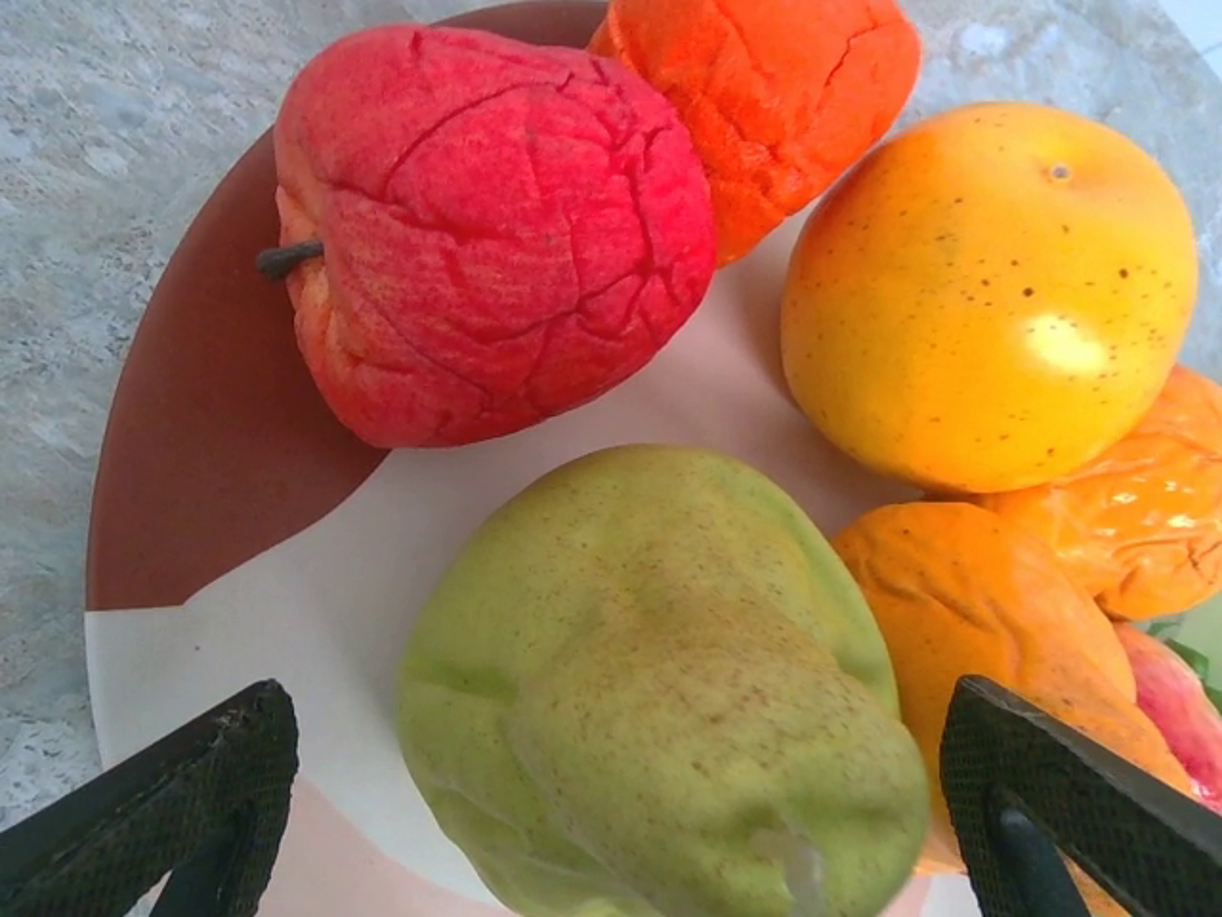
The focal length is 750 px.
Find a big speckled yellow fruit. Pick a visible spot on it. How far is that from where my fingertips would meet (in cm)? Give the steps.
Where the fingertips would meet: pixel (619, 719), depth ≈ 9.6 cm
Big speckled yellow fruit: pixel (990, 287), depth ≈ 12.5 cm
Forward = object depth - fingertip depth = 12.5 - 9.6 = 2.9 cm
Right of the fingertips ≈ 6.3 cm
Down from the fingertips ≈ -6.2 cm
Distance = √(forward² + right² + down²) = √(2.9² + 6.3² + (-6.2)²) = 9.3 cm
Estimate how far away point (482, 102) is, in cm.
8.8
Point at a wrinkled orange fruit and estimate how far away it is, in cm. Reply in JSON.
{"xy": [1131, 524], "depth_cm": 17.1}
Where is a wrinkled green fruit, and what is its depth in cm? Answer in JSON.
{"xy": [652, 726], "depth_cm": 6.7}
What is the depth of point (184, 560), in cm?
11.1
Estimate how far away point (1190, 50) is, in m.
0.380
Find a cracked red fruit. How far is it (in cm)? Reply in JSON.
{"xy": [499, 247], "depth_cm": 8.6}
